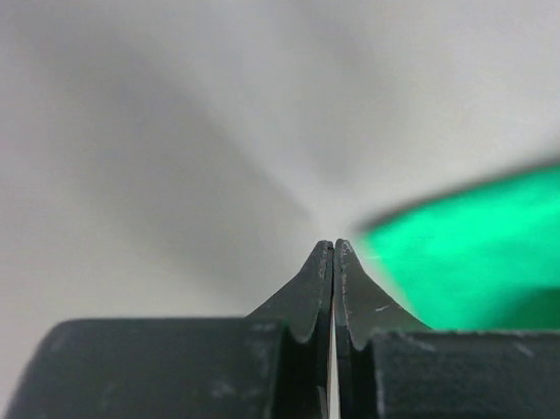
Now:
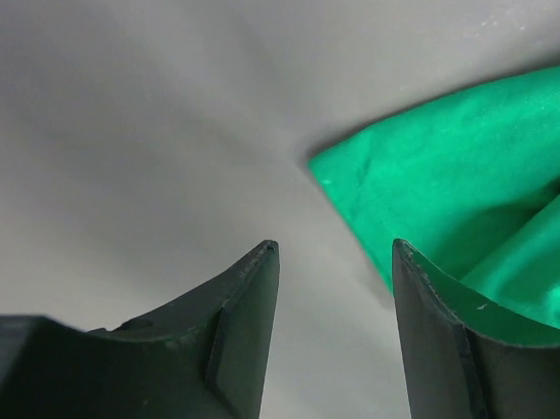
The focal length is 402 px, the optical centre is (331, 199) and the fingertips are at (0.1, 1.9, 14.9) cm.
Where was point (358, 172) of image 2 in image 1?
[415, 248]
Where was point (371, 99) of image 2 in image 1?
[430, 181]
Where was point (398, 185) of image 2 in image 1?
[454, 262]
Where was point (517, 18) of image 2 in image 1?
out of view
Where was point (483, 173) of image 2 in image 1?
[544, 256]
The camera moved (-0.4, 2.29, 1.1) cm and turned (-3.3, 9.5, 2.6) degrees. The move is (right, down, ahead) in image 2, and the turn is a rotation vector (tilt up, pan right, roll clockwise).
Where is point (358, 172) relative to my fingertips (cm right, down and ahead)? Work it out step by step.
Match in image 1: (415, 248)
Lens distortion: small
With the camera's turn undone = (415, 248) rotated by (3.3, -9.5, -2.6) degrees = (348, 222)
Disparity in y = 222 - 172 = 50 px
Pixels from centre = 222 - 199 = 23 px
Depth = (focal length * move down - pixels from centre * move ahead) / disparity = (402 * 2.29 - 23 * 1.1) / 50 = (920.58 - 25.3) / 50 = 895.28 / 50 = 17.9 cm
Right of the camera = (x - centre x) * depth / focal length = (358 - 331) * 17.9 / 402 = 1.2 cm
Down from the camera = (y - centre y) * depth / focal length = (172 - 199) * 17.9 / 402 = -1.2 cm
Offset = (right, down, depth) - fingertips = (1.2, -1.2, 17.9) - (0.1, 1.9, 14.9) = (1.1, -3.1, 3.0) cm
Between the fingers? no
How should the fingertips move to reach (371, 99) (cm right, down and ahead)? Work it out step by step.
Match in image 1: (430, 181)
Lens distortion: small
With the camera's turn undone = (430, 181) rotated by (3.3, -9.5, -2.6) degrees = (360, 156)
Disparity in y = 156 - 99 = 57 px
Pixels from centre = 156 - 199 = -43 px
Depth = (focal length * move down - pixels from centre * move ahead) / disparity = (402 * 2.29 - (-43) * 1.1) / 57 = (920.58 - (-47.3)) / 57 = 967.88 / 57 = 17.0 cm
Right of the camera = (x - centre x) * depth / focal length = (371 - 331) * 17.0 / 402 = 1.7 cm
Down from the camera = (y - centre y) * depth / focal length = (99 - 199) * 17.0 / 402 = -4.2 cm
Offset = (right, down, depth) - fingertips = (1.7, -4.2, 17.0) - (0.1, 1.9, 14.9) = (1.6, -6.1, 2.1) cm
Between the fingers? no
